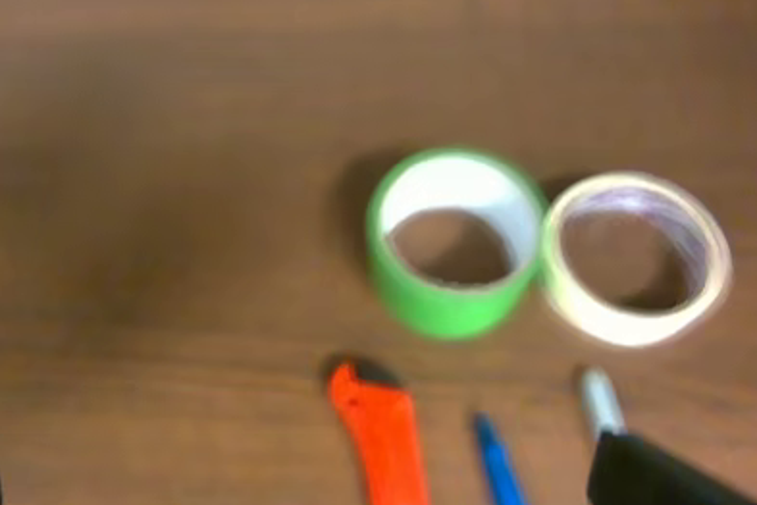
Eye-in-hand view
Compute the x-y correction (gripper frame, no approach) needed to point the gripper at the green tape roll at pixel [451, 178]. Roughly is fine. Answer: To line the gripper up with the green tape roll at pixel [451, 178] in its own frame, it should move 8 cm right and 5 cm down.
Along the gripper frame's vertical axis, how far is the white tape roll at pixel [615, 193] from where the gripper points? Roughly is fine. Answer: For the arm to point straight at the white tape roll at pixel [615, 193], its up/down shift in the gripper's frame is 6 cm down.
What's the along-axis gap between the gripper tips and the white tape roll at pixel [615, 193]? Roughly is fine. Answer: 26 cm in the pointing direction.
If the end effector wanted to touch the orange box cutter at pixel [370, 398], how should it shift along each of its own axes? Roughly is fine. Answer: The fingertips will meet the orange box cutter at pixel [370, 398] after a gripper-frame move of 3 cm right, 13 cm down and 18 cm forward.
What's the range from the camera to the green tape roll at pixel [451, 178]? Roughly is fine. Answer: About 35 cm from the camera.
